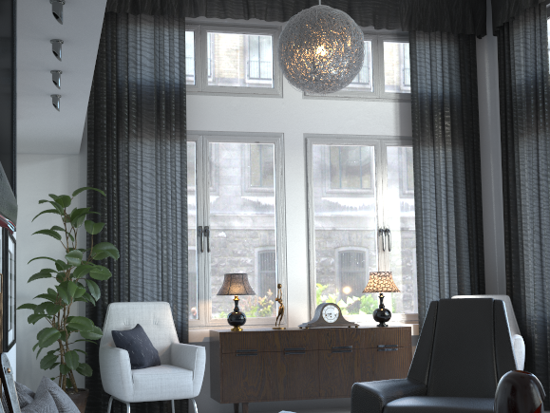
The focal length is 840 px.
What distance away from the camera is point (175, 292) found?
5981mm

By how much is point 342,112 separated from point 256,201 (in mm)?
991

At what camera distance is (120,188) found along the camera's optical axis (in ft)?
19.7

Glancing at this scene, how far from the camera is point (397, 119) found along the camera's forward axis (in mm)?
6708

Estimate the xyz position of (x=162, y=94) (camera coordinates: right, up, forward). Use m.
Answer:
(-0.81, 0.81, 6.10)

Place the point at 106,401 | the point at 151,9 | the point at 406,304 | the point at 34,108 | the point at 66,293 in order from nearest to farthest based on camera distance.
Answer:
the point at 34,108, the point at 66,293, the point at 106,401, the point at 151,9, the point at 406,304

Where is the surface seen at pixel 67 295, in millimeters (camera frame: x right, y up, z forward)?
(-1287, -555, 5177)

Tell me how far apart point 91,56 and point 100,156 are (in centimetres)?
244

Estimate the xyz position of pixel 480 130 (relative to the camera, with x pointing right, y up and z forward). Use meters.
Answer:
(1.66, 0.61, 6.89)

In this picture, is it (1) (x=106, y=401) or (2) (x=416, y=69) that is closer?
(1) (x=106, y=401)

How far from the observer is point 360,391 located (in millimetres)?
3767

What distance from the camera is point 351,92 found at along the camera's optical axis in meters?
6.63

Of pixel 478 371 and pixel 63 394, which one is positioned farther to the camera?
pixel 478 371

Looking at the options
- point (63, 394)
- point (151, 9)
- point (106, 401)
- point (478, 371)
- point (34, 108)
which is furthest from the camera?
point (151, 9)

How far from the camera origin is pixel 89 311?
5.83m

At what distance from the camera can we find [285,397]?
5739 mm

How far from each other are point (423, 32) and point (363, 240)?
170 cm

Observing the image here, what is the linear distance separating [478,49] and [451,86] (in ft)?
1.57

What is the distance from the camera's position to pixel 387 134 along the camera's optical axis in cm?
667

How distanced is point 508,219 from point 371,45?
1.73 metres

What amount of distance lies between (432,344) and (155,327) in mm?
2224

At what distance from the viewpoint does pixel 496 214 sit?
6846 mm

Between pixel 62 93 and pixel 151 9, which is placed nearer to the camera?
pixel 62 93
